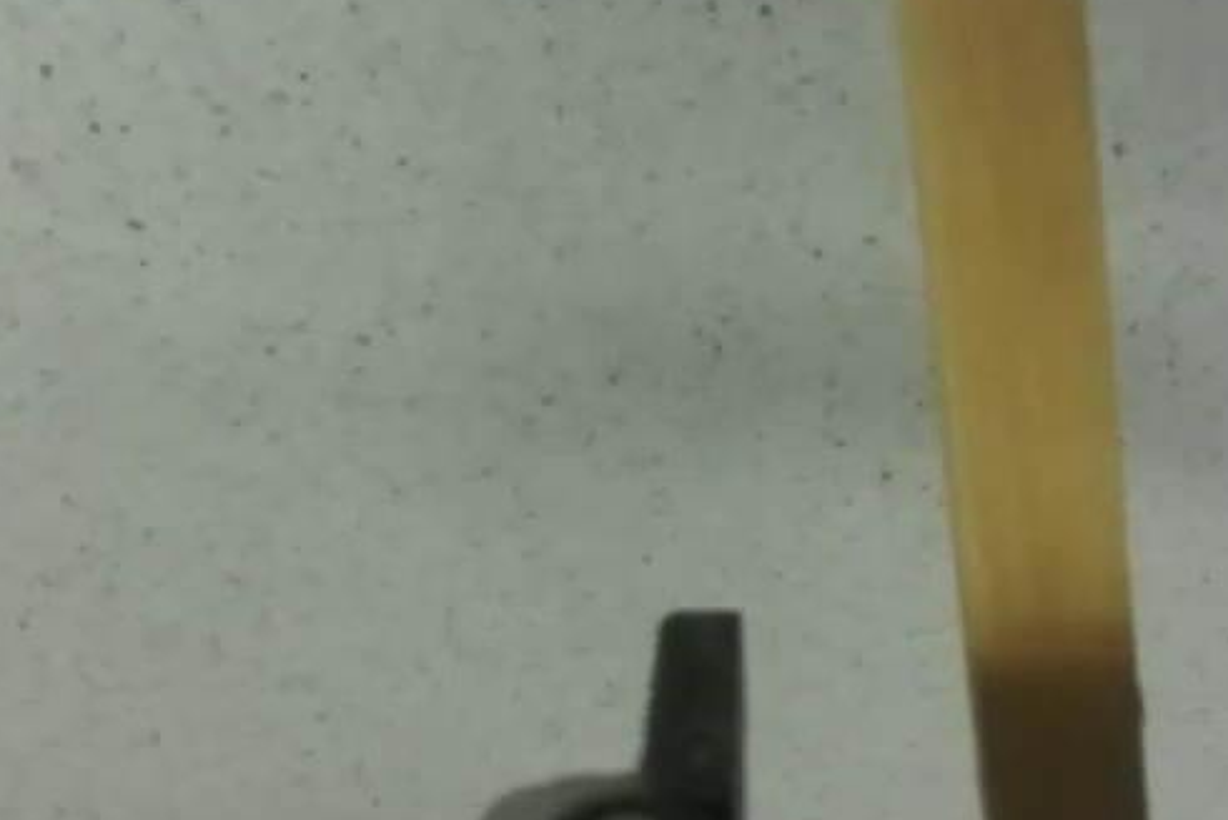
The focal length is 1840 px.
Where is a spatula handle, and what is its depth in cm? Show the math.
Location: (1013, 191)
Endpoints: (933, 344), (1111, 329)
Apparent size = sqrt((1111 - 933)^2 + (344 - 329)^2) = 179 px
Real size: about 1.4 cm
Depth = focal length * real size / apparent size = 1840 * 1.4 / 179 = 14.4 cm
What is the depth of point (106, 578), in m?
0.34
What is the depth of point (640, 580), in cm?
34.6
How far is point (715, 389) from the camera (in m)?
0.32
